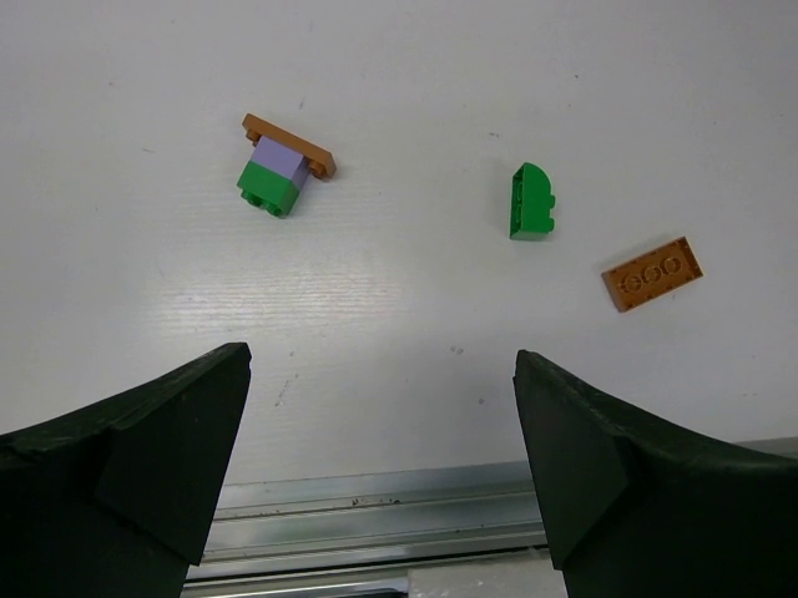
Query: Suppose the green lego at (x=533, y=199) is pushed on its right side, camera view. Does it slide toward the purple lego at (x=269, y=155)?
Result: Yes
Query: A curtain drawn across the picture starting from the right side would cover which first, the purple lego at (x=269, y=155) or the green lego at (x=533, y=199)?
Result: The green lego
